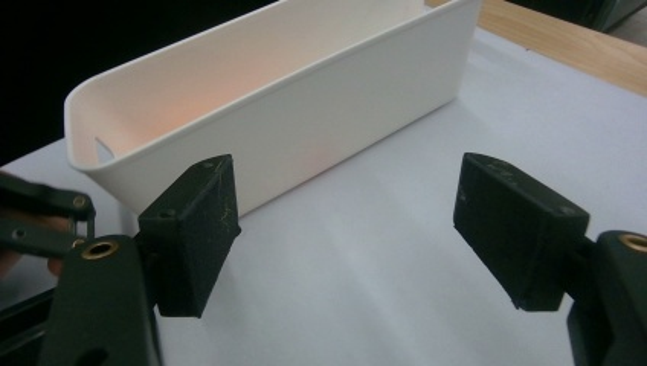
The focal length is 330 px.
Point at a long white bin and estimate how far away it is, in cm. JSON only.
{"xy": [280, 90], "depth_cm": 18.5}
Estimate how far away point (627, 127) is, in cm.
24.2
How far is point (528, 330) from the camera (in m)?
0.171
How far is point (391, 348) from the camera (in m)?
0.176
